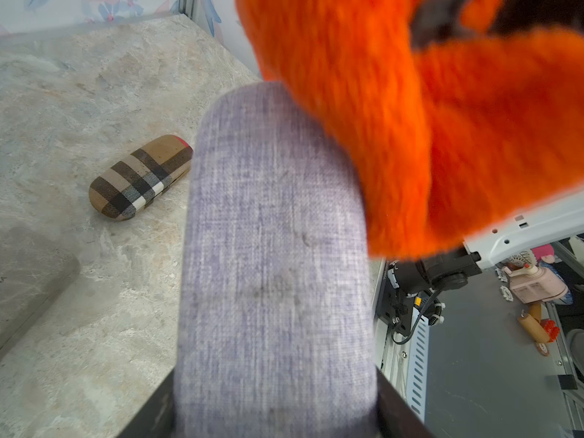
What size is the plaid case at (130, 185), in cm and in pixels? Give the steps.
True size ≈ 15.2 cm
Edges: (97, 209), (187, 144)
Apparent size = √((187 − 97)² + (209 − 144)²) = 111 px
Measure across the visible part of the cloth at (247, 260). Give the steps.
True size ≈ 5.4 cm
Edges: (183, 260), (367, 260)
Apparent size = 367 − 183 = 184 px
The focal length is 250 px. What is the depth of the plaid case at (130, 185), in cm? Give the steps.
Depth = focal length × true size ÷ apparent size = 250 × 15.2 ÷ 111 = 34.2 cm
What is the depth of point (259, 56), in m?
0.07
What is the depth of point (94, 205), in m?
0.30
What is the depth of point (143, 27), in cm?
53.0
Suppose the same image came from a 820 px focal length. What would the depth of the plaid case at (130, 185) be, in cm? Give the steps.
Depth = focal length × true size ÷ apparent size = 820 × 15.2 ÷ 111 = 112.3 cm
